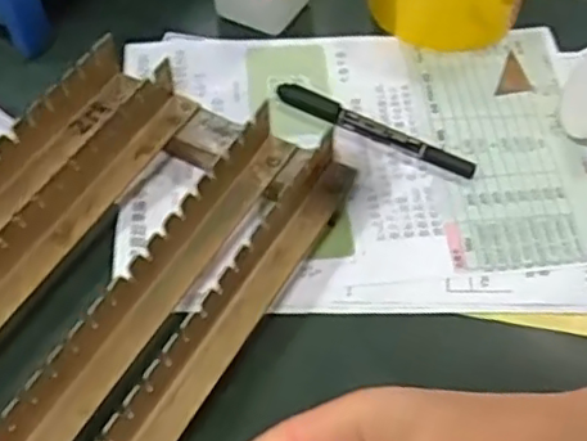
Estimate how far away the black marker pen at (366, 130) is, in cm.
48.6
